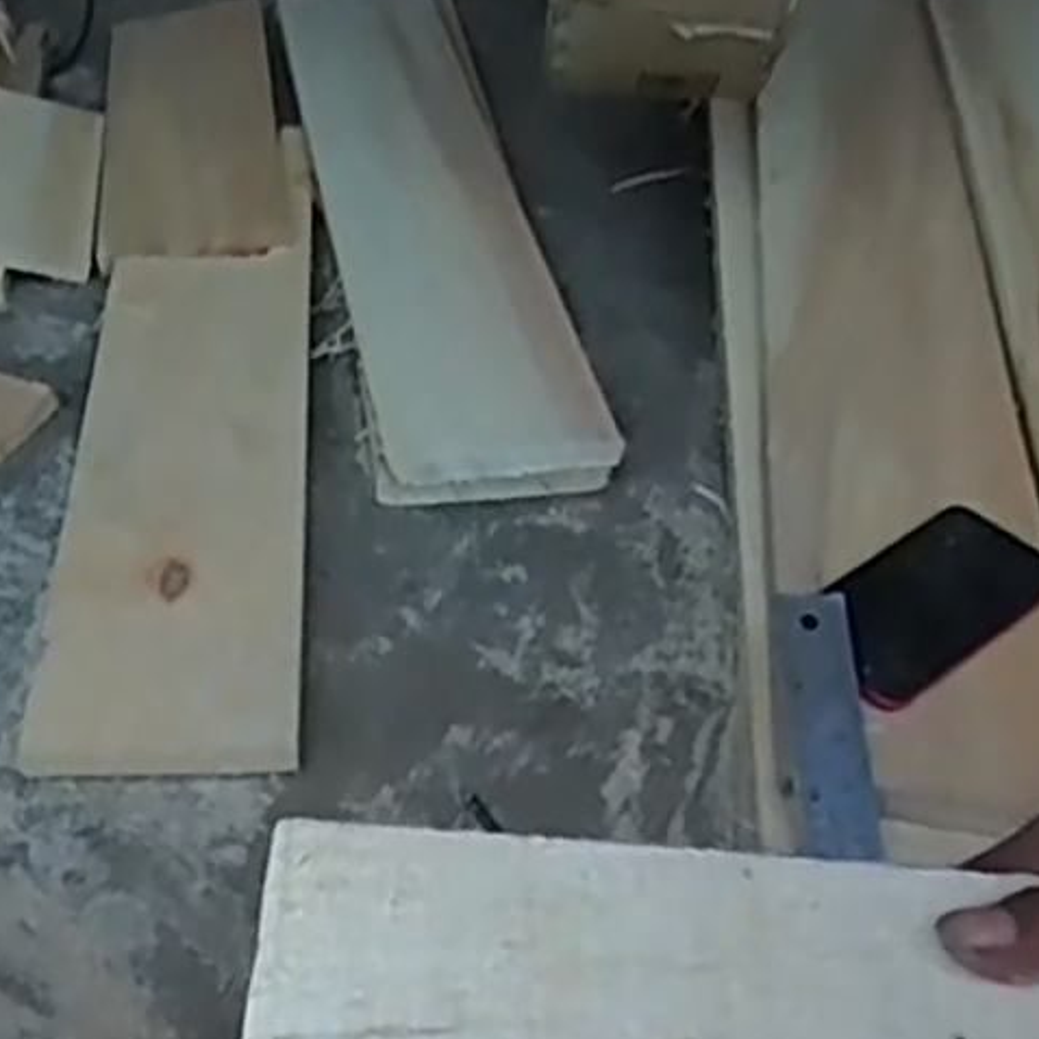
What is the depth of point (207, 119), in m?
1.163
